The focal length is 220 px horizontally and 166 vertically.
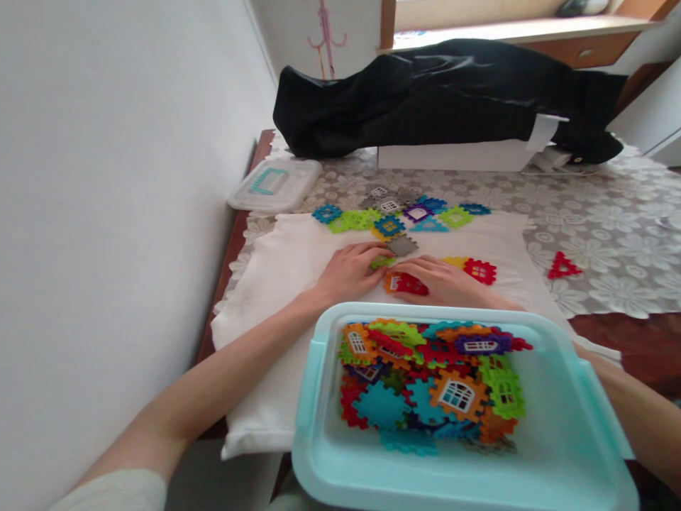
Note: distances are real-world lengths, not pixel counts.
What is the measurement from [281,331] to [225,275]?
21.5cm

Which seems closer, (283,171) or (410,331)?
(410,331)

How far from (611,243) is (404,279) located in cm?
40.1

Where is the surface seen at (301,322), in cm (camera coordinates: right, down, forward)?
(-5.1, 11.9, 30.9)

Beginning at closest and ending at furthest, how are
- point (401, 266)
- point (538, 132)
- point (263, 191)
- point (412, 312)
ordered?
point (412, 312) < point (401, 266) < point (538, 132) < point (263, 191)

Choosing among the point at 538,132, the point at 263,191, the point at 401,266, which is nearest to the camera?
the point at 401,266

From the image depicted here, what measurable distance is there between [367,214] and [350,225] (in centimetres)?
4.6

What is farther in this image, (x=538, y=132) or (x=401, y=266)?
(x=538, y=132)

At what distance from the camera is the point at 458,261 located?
38.7 cm

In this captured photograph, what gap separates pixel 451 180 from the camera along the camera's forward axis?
522 mm

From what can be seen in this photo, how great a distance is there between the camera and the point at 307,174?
57.9 cm

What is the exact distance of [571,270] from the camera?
0.359 metres

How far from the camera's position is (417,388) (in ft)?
0.830

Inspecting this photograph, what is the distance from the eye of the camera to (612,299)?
1.080ft

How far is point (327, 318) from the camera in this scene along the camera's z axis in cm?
23.5

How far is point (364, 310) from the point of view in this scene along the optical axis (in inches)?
9.28

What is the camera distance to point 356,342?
0.272 m

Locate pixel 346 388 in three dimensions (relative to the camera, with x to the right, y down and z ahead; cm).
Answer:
(0.8, 21.3, 27.6)

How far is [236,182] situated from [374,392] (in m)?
0.652

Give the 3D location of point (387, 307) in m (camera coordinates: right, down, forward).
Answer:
(0.049, 0.072, 0.232)

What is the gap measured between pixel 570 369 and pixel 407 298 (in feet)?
0.613

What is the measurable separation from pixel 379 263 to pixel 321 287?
127 mm

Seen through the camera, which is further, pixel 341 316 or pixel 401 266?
pixel 401 266
